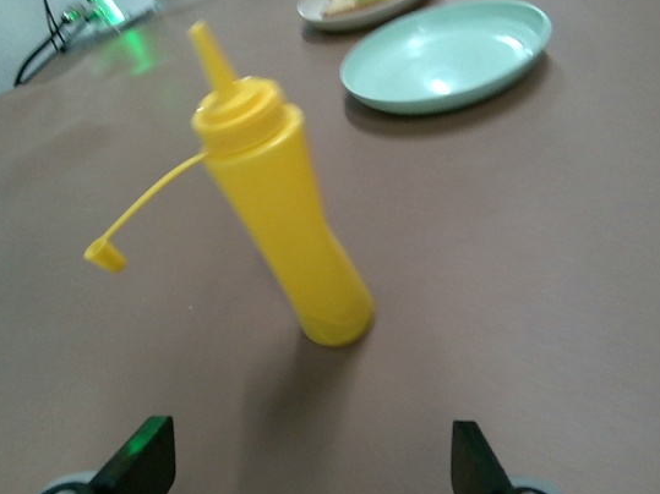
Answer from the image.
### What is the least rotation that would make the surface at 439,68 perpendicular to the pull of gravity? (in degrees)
Approximately 2 degrees

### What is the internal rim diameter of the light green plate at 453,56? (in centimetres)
Approximately 19.1 cm

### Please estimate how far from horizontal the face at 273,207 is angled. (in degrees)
Approximately 89 degrees

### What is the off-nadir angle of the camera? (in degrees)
Approximately 49 degrees

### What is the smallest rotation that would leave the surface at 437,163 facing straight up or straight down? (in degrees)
Approximately 0 degrees

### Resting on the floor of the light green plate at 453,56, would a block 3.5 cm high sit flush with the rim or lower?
No

